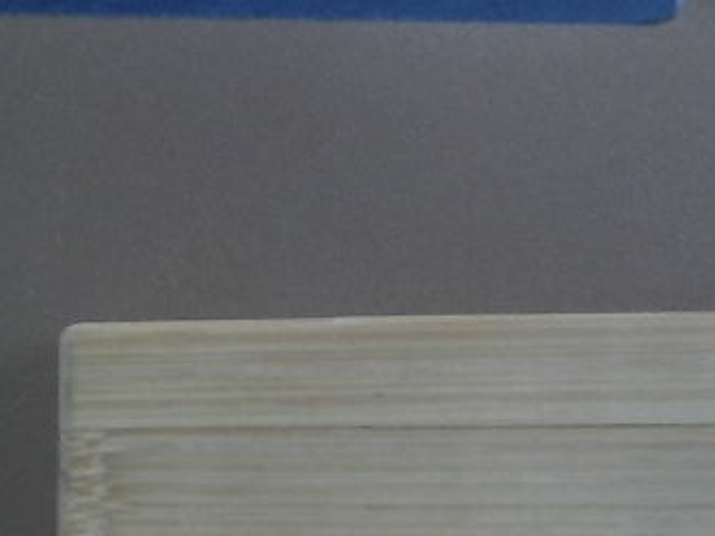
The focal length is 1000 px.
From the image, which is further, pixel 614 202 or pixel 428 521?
pixel 614 202

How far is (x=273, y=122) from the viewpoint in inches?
8.03

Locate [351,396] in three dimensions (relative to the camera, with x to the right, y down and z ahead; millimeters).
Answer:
(-1, 23, 179)

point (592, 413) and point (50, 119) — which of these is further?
point (50, 119)

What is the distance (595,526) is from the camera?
0.176m

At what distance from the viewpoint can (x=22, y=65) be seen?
204 millimetres

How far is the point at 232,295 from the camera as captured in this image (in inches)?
7.84

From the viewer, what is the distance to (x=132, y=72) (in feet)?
0.672

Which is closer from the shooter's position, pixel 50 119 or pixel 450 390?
pixel 450 390

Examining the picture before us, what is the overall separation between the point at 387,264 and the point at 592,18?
0.065 m

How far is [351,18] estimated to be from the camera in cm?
20.7

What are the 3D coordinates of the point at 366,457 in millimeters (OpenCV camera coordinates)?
(2, 34, 177)

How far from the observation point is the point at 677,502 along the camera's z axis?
6.98 inches

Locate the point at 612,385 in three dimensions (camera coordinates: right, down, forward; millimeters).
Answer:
(46, 21, 180)

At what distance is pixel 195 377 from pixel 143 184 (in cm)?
4.5

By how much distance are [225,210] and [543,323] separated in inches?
2.62

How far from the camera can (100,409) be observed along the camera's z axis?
0.178 metres

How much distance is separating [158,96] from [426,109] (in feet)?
0.178

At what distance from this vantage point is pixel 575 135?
0.205m

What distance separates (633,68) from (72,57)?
0.113m

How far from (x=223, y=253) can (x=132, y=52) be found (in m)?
0.045
